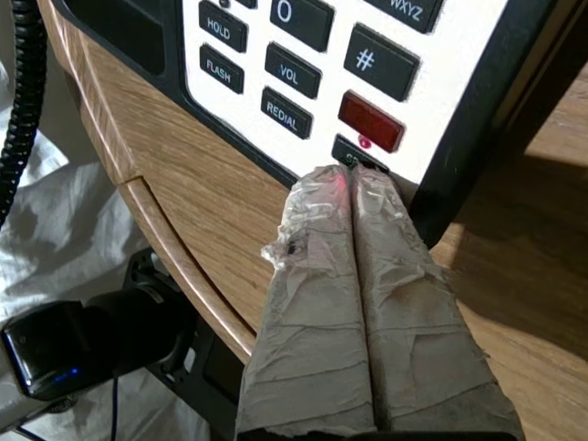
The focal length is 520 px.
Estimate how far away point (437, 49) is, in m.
0.084
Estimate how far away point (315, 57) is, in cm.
10.1
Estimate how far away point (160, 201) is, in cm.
23.9
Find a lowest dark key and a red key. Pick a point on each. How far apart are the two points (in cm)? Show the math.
Lowest dark key: pixel (353, 155), depth ≈ 11.0 cm
Red key: pixel (371, 121), depth ≈ 10.0 cm
Gap in the image plane ≈ 0.6 cm
Depth gap = 11.0 - 10.0 = 1.0 cm
Total distance = sqrt(gap in the image plane^2 + depth gap^2) = sqrt(0.6^2 + 1.0^2) = 1.2 cm
